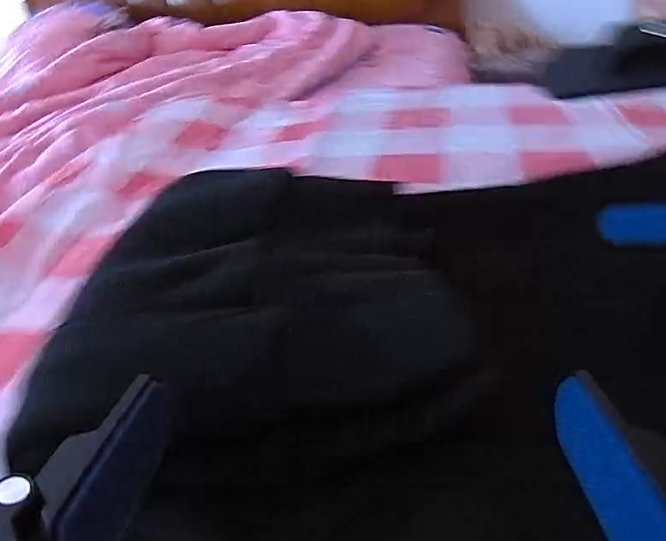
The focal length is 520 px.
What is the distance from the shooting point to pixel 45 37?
131.7cm

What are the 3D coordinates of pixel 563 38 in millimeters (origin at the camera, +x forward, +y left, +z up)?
(1597, -808, 815)

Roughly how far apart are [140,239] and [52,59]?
1392 mm

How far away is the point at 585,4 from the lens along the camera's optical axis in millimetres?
1507

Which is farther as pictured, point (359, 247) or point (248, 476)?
point (359, 247)

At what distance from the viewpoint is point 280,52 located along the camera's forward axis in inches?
42.37

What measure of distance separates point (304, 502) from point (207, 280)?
0.287 ft

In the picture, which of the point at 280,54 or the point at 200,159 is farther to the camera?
the point at 280,54

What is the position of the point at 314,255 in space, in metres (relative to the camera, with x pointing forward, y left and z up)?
(0.209, 0.007, 0.006)

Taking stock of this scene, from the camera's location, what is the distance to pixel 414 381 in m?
0.16

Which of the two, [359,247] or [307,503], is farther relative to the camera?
[359,247]

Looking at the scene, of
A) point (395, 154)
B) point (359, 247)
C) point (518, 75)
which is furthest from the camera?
point (518, 75)

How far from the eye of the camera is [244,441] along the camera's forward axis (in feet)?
0.51

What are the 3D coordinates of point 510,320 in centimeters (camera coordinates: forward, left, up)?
(22.6, -8.0, -2.3)

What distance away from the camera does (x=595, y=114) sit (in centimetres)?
44.9

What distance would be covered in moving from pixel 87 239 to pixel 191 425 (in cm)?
27.7

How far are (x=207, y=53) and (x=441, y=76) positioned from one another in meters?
0.63

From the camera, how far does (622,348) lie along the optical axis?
0.20m

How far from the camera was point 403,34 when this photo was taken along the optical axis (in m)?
1.39

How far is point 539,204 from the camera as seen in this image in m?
0.28

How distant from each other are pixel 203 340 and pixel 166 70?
3.723ft

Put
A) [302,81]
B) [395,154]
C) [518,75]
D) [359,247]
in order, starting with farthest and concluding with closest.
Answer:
[518,75] > [302,81] > [395,154] > [359,247]

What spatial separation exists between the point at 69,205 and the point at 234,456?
341mm
